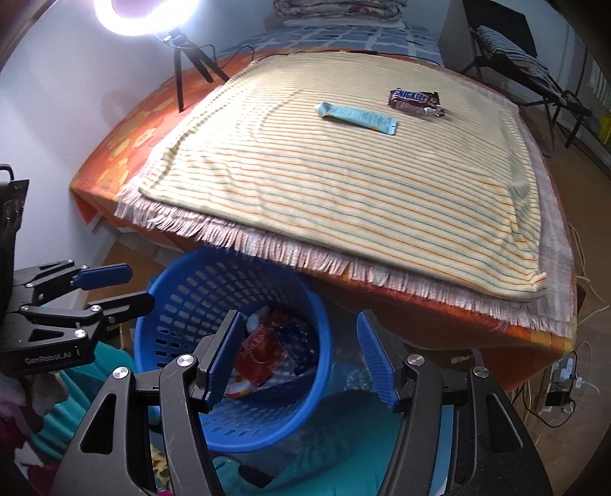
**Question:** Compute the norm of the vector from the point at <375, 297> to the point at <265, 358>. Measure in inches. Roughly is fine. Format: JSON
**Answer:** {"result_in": 11}

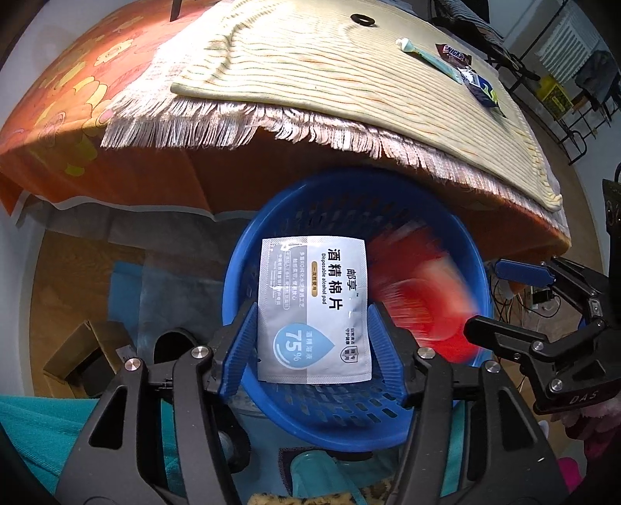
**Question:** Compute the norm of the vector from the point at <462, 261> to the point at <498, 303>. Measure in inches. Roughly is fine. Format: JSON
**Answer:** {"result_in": 19}

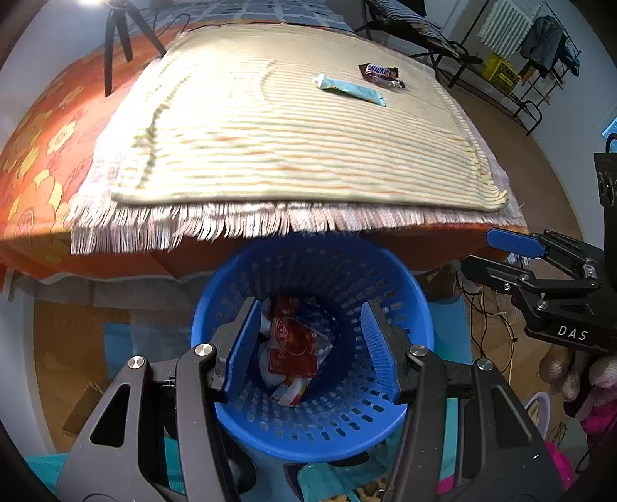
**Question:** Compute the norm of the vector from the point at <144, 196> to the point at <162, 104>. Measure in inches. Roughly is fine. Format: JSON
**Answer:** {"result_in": 5}

